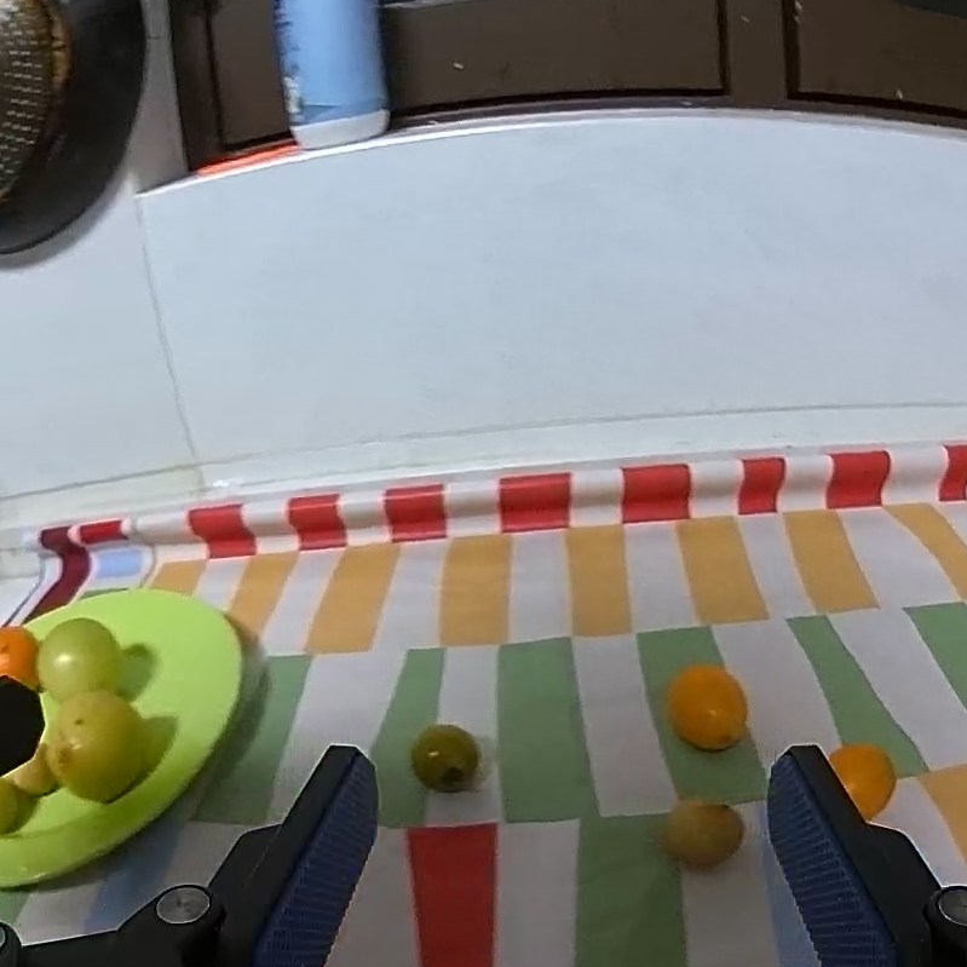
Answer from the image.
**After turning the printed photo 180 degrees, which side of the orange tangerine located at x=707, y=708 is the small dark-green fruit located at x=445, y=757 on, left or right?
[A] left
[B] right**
B

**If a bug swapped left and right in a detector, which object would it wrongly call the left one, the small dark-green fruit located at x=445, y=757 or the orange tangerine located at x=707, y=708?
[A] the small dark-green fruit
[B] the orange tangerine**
B

